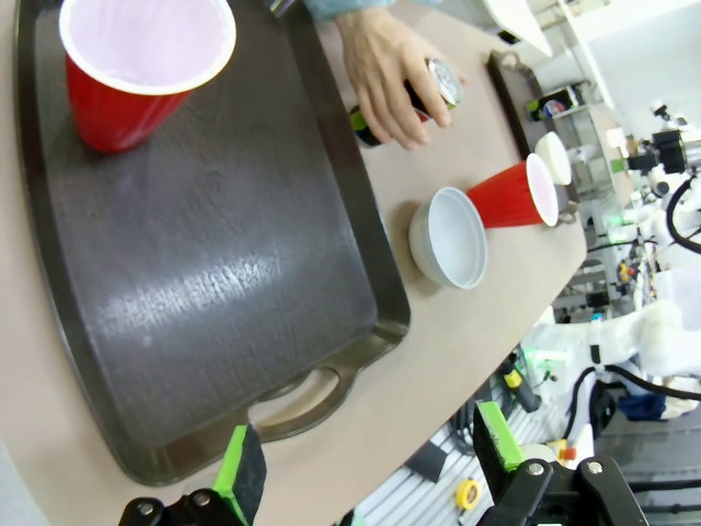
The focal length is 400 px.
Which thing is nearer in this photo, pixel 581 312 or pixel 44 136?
pixel 44 136

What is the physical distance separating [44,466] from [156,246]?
6.81 inches

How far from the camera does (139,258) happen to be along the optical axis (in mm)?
250

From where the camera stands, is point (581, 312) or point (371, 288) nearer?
point (371, 288)

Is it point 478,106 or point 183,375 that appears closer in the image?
point 183,375

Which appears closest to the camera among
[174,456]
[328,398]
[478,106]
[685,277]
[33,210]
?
[33,210]

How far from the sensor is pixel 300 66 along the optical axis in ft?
1.176

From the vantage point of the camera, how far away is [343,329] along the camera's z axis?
36.5cm

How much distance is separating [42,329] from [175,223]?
0.402ft

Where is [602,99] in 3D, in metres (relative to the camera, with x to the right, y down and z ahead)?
(3.163, -2.089, 3.767)

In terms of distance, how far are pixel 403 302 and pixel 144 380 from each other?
24.7 centimetres

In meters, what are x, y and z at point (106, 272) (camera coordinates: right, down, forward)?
(-0.156, 0.000, 0.232)

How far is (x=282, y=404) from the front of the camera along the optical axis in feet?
1.033

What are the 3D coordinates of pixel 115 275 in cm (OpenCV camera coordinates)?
(-15.1, 0.3, 23.6)

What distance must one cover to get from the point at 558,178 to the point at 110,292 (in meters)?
0.817

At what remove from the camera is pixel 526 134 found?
0.704m

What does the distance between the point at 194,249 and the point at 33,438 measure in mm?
179

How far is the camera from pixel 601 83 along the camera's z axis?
12.013ft

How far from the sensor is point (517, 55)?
0.788 metres

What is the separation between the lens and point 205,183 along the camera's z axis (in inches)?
11.45

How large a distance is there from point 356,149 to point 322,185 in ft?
0.154

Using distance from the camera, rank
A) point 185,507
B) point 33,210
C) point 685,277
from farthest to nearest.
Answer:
point 685,277, point 33,210, point 185,507

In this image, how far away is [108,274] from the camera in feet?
0.765
